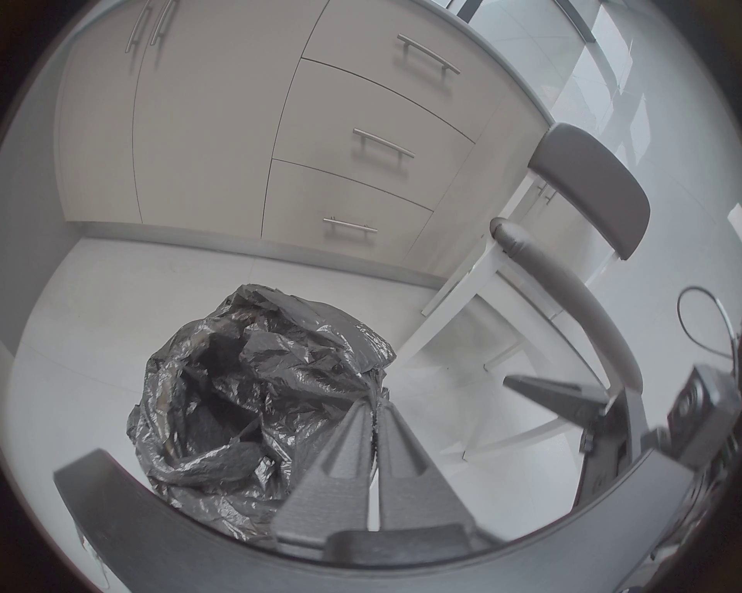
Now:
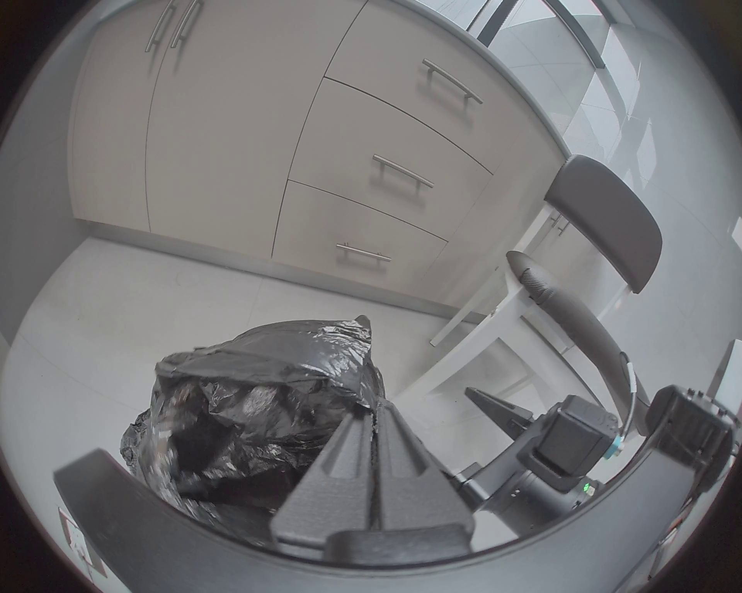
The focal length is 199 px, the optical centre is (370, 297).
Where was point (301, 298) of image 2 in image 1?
[293, 275]
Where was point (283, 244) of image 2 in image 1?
[272, 222]
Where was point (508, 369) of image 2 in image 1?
[500, 336]
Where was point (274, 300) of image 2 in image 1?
[266, 278]
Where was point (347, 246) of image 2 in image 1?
[333, 219]
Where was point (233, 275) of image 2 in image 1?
[225, 258]
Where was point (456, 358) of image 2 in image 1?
[439, 316]
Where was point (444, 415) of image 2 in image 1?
[437, 381]
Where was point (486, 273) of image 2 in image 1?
[474, 242]
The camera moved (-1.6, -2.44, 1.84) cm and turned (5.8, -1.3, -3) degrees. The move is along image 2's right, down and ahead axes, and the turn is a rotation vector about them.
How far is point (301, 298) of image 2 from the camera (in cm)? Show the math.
In image 1: (293, 275)
Lens distortion: small
Without the rotation = (293, 275) rotated by (-5.8, 1.3, 3) degrees = (299, 292)
Disparity in y = 292 − 298 = -6 px, too small to triangulate
Depth ≈ 61.3 cm
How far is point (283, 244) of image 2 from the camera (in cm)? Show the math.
In image 1: (272, 222)
Lens distortion: too large to triangulate
Depth ≈ 48.1 cm
